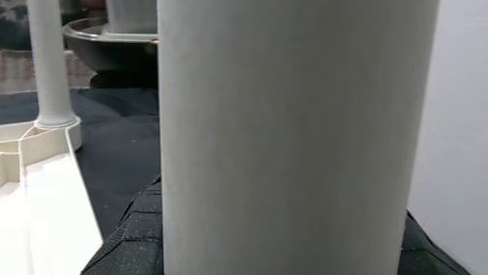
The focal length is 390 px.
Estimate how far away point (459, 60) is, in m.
0.36
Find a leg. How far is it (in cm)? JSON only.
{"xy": [296, 132], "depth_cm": 5.4}
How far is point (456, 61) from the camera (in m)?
0.36
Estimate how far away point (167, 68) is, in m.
0.06
